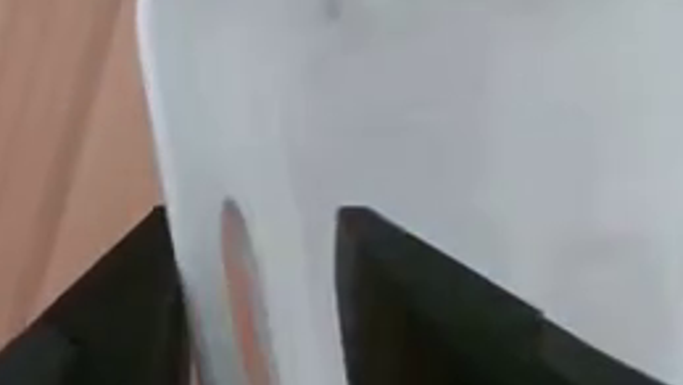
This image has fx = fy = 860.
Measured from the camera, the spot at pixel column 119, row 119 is 17 cm away.
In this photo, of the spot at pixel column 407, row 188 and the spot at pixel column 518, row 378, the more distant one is the spot at pixel column 407, row 188.
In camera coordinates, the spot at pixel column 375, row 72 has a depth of 15 cm.
